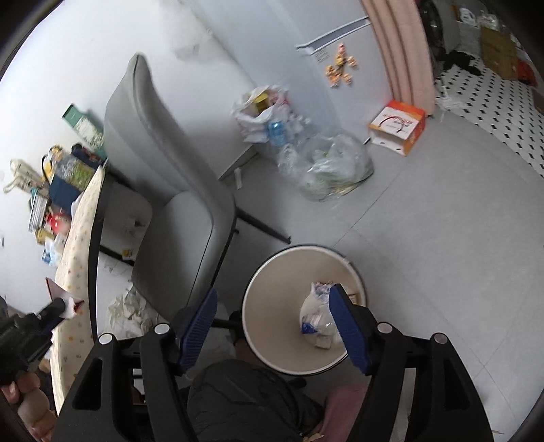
Query: Does the gap between the lens and the point at (421, 350) exceed 2 centimeters? Reply YES or NO.
Result: YES.
Query: Say the depth of the grey chair near (170, 190).
Result: 69.7 centimeters.
Query: In this image, is the orange box near (399, 124) over 30 centimeters away from the camera? Reply YES or NO.
Result: YES.
Query: depth of the point at (139, 226) relative to the point at (399, 107), how much more
Result: 36.8 centimeters.
Query: Depth estimate for the point at (126, 149), please.
Result: 55.3 centimeters.
Query: the camera and the point at (228, 343) less than 100 centimeters apart? Reply YES or NO.
Result: YES.
